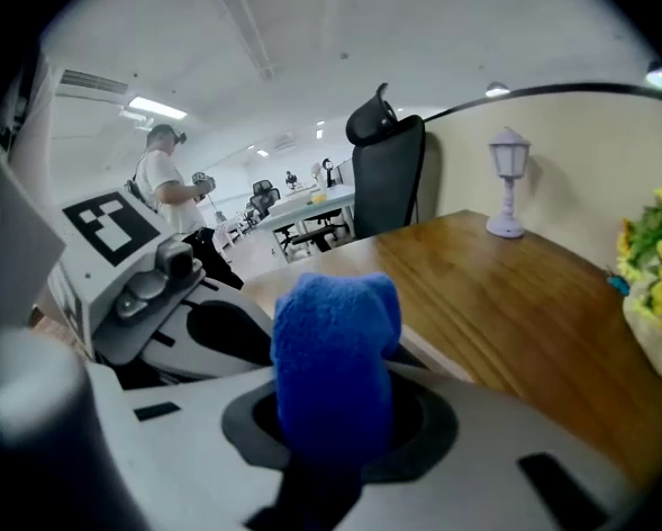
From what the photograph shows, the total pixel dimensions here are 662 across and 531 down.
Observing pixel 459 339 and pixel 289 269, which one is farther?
pixel 289 269

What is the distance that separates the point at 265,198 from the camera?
2704 mm

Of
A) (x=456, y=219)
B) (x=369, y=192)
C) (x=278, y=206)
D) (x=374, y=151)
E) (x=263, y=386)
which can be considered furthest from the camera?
(x=278, y=206)

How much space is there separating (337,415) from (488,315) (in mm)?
178

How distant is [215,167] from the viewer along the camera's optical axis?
3349mm

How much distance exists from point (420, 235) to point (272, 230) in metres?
0.98

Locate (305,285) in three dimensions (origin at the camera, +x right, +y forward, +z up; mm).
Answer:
(-12, 77, -9)

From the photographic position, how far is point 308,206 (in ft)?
3.43

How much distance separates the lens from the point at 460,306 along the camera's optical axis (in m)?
0.15

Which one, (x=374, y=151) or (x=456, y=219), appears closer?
(x=456, y=219)

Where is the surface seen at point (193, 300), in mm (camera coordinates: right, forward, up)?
(-103, 108, -25)

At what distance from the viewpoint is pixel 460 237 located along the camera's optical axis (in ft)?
0.87

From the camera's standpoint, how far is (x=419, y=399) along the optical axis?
5.2cm

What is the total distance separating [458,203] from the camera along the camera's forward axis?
40.1cm

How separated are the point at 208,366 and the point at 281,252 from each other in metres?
1.16

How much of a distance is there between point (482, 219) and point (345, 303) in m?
0.43

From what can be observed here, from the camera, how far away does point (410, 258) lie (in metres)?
0.26

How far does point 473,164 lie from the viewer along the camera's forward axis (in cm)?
30.0

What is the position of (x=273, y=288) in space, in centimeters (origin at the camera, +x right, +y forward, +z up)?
(-10.9, 31.2, -4.3)

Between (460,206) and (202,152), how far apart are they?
4.90 meters

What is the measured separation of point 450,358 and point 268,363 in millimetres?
147

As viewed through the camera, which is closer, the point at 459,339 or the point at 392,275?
the point at 459,339

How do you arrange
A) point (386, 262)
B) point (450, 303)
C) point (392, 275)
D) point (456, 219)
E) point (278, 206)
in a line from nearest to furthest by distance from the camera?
point (450, 303) < point (392, 275) < point (386, 262) < point (456, 219) < point (278, 206)
